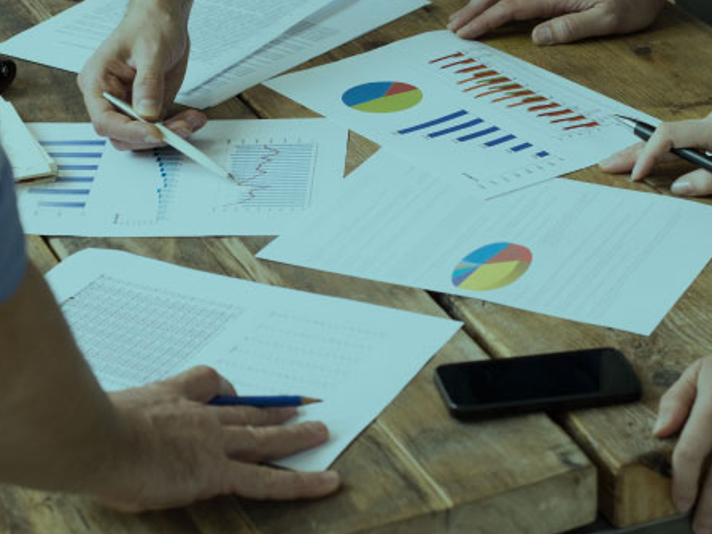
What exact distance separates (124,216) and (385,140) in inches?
11.4

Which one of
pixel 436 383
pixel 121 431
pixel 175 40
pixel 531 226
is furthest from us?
pixel 175 40

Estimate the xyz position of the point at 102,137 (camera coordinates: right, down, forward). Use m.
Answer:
(-0.27, -0.14, 1.41)

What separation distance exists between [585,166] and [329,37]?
0.44 meters

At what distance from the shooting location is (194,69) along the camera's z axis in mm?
1544

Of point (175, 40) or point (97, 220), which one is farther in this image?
point (175, 40)

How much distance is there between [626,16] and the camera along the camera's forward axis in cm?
159

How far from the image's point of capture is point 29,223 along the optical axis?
1.24 metres

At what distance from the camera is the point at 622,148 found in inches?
52.6

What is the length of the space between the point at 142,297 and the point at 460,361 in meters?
0.28

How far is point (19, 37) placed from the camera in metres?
1.64

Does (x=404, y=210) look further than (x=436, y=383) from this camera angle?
Yes

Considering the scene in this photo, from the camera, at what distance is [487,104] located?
1.43 metres

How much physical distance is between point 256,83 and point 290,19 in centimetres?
18

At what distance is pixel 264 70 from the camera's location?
1.53 meters

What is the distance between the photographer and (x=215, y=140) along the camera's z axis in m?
1.39

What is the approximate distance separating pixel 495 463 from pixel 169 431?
23 cm

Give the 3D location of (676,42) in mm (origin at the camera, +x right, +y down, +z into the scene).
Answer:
(393, -276, 1591)

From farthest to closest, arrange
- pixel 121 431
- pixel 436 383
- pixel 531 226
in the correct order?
1. pixel 531 226
2. pixel 436 383
3. pixel 121 431

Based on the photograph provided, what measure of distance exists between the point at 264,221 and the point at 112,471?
18.1 inches

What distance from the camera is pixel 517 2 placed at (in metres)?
1.60

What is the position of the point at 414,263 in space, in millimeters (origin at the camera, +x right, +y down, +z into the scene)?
(51, -4, 1147)

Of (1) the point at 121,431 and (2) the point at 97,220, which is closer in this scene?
(1) the point at 121,431
